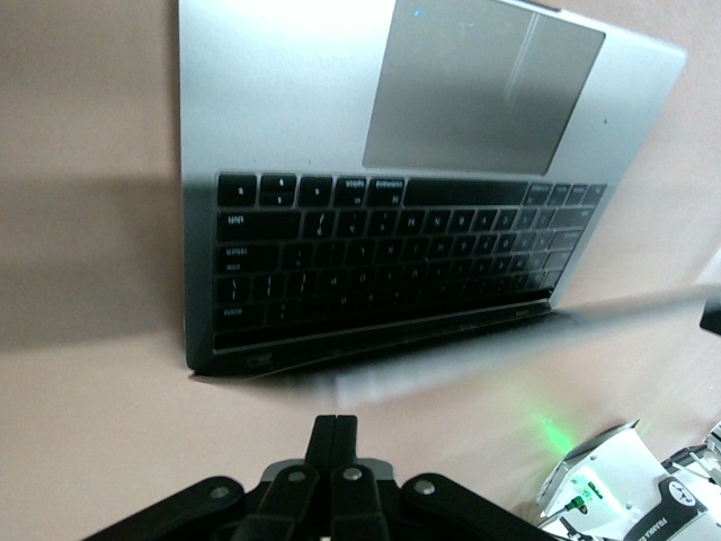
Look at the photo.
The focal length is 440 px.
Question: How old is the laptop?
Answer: Can't tell from the photo

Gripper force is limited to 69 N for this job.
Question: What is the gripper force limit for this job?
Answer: 69 N

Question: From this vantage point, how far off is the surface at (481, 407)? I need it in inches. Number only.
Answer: 18

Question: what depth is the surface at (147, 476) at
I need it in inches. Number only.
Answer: 11

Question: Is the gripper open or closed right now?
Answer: It looks closed

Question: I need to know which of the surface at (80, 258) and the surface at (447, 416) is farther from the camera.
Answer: surface at (447, 416)

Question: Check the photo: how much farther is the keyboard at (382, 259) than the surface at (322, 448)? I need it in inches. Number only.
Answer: 5

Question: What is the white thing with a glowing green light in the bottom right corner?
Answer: Part of a Franka robot

